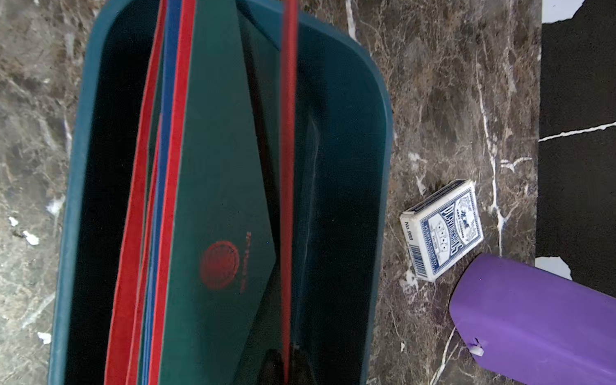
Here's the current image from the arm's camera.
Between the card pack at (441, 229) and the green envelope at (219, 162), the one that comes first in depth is the green envelope.
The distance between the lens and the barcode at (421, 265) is 282 millimetres.
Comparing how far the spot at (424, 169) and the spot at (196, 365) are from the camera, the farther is the spot at (424, 169).
